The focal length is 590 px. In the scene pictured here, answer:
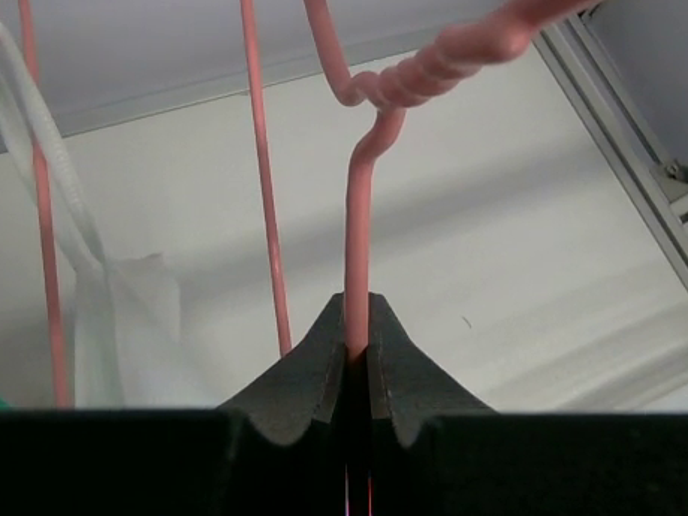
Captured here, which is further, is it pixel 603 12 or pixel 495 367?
pixel 603 12

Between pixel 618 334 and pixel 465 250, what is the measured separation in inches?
6.63

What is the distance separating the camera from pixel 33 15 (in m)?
0.439

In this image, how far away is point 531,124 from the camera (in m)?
0.620

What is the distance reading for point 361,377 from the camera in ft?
0.333

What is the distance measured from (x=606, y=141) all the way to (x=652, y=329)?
203 millimetres

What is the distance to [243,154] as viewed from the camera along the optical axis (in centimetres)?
55.3

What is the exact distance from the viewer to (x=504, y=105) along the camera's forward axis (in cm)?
62.3

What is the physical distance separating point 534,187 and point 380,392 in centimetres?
55.2

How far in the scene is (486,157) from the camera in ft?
1.959

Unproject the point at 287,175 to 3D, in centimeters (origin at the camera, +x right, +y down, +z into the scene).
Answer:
(-5.3, -7.8, 55.4)

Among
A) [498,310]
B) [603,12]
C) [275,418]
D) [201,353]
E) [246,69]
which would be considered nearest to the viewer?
[275,418]

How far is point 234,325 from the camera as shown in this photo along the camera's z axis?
1.642ft

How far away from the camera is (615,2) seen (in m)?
0.682

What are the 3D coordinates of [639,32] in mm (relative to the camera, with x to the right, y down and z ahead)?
(349, -267, 667)

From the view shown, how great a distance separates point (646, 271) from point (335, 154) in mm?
336

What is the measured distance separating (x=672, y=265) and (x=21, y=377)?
60.5 centimetres

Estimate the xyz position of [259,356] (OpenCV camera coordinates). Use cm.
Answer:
(-7.0, 8.2, 49.6)

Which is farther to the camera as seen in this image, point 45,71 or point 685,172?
point 685,172

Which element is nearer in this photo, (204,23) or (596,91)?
(204,23)

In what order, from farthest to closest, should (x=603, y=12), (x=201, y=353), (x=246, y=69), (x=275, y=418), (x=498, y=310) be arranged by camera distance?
(x=603, y=12) → (x=246, y=69) → (x=498, y=310) → (x=201, y=353) → (x=275, y=418)

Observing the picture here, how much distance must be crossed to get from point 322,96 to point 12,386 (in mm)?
373

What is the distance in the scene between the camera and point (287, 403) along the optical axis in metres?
0.081
